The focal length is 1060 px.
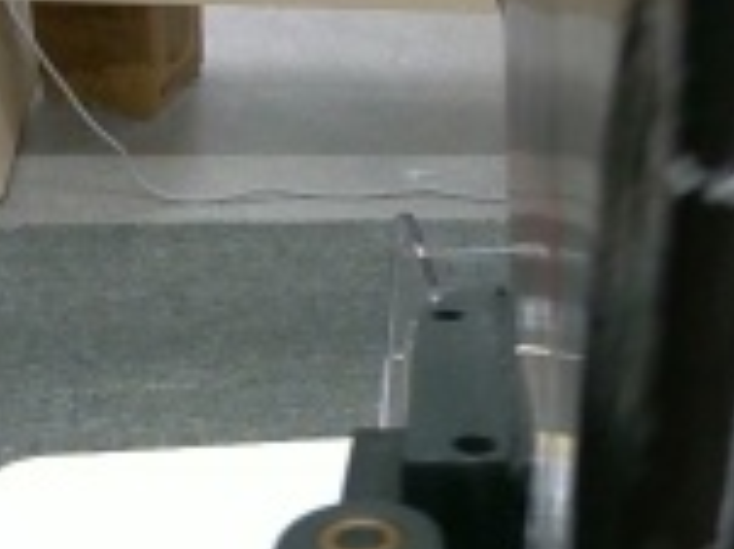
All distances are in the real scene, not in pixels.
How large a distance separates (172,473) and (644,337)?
0.37m

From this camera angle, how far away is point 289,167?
1.82 meters

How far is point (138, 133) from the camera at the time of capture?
73.60 inches

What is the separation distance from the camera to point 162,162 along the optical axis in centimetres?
179.9

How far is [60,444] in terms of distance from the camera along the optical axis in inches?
50.78

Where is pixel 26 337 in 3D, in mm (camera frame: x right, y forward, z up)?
(-442, 1438, -84)

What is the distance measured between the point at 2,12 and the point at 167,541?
1412 millimetres

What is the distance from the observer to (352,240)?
1660mm

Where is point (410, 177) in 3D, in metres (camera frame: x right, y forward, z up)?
(0.080, 1.820, 0.166)

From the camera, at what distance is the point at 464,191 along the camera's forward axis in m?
1.79

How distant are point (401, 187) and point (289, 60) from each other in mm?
487

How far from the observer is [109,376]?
138.5 cm

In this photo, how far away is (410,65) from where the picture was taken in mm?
2156

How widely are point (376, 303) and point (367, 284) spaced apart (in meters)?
0.05

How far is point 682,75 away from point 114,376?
138.5 centimetres

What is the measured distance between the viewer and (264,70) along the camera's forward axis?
2.09 meters

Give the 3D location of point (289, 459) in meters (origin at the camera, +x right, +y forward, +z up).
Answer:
(-0.029, 0.418, -0.073)
